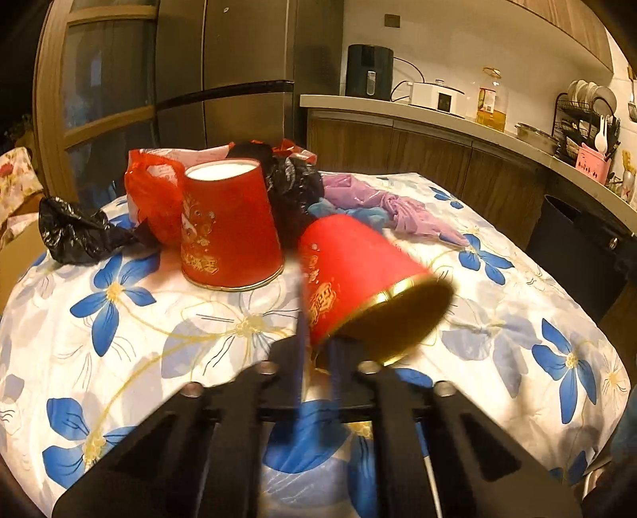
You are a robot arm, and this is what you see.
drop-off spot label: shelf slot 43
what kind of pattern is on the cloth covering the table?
it has big blue and grey flowers on a white background.
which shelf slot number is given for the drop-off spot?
the drop-off spot is shelf slot 43.
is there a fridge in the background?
yes, there is
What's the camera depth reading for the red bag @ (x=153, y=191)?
Approximately 14.1 cm.
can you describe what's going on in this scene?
a black gripper is reaching over a kitchen table with a floral tablecloth, where one red can stands upright and another is tipped over. plastic bags and some crumpled purple and blue material sit behind the cans. further back there's a fridge, a counter with small appliances and a dish rack.
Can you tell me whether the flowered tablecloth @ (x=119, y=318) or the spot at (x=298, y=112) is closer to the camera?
The flowered tablecloth @ (x=119, y=318).
